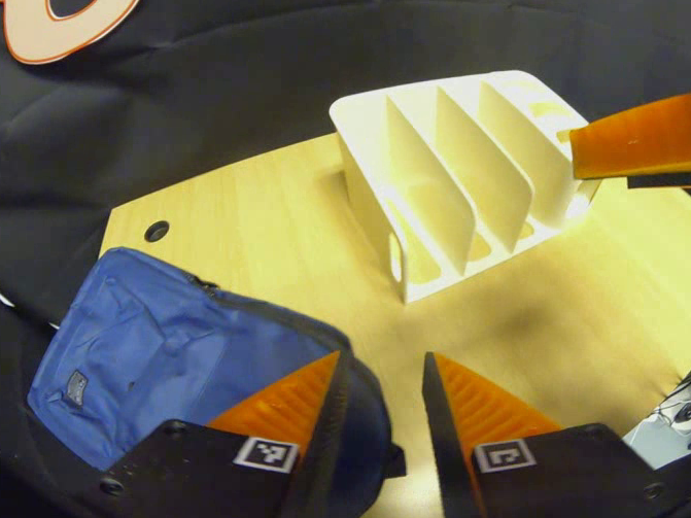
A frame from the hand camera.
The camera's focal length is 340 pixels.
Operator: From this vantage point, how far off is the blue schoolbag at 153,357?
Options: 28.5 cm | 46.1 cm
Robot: 28.5 cm
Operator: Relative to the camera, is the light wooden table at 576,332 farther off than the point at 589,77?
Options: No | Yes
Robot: No
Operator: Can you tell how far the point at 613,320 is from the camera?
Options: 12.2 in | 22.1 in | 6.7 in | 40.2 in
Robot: 12.2 in
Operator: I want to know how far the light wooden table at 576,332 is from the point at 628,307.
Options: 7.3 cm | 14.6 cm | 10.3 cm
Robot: 10.3 cm
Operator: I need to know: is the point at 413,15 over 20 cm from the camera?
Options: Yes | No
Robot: Yes
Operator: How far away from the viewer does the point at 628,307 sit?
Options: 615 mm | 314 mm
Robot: 314 mm
